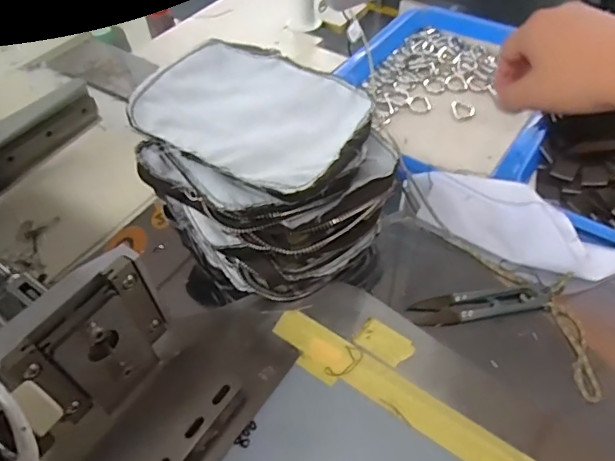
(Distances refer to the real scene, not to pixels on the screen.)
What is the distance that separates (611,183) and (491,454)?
0.905ft

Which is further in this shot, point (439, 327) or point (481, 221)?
point (481, 221)

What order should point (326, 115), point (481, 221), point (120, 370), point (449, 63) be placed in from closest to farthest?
point (120, 370) < point (326, 115) < point (481, 221) < point (449, 63)

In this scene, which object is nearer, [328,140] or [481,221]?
[328,140]

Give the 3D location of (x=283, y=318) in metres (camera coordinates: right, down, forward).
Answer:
(-0.018, 0.065, 0.371)

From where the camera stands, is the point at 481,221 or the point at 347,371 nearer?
the point at 347,371

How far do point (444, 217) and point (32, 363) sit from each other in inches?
12.37

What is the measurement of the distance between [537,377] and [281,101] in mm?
258

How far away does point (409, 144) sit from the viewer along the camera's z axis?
0.52 metres

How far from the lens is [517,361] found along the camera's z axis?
0.35 meters

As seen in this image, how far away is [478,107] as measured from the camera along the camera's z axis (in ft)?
1.79

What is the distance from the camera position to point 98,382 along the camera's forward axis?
11.27 inches

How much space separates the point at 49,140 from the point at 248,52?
220 mm

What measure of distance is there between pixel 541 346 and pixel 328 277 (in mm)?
159

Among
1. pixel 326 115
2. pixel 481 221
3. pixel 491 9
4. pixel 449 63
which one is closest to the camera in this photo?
pixel 326 115

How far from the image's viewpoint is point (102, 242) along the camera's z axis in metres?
0.42

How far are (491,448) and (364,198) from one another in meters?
0.17

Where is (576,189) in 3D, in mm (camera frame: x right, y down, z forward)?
(247, -37, 457)

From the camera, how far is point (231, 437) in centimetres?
32.2

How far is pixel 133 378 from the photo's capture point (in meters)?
0.31

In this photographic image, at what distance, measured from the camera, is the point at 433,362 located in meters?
0.35

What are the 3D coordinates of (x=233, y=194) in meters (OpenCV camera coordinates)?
(-0.044, -0.022, 0.295)

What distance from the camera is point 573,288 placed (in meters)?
0.39
